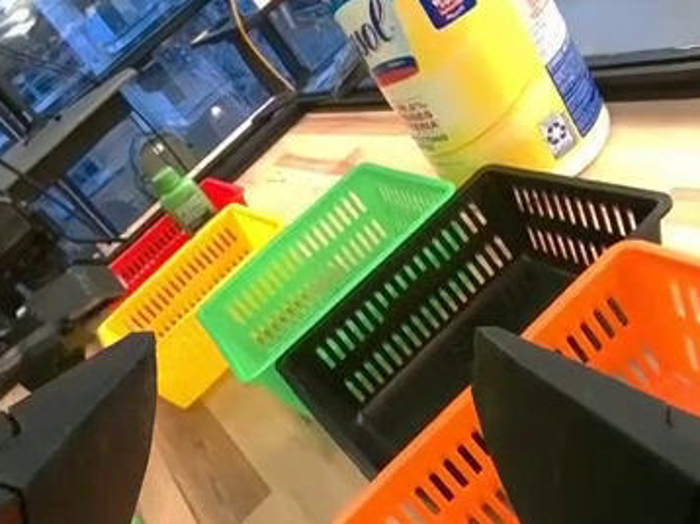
**I need to know whether the yellow tray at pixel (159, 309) is less than 10 inches from the hand's fingertips. Write 1 for yes and 0 for no.**
0

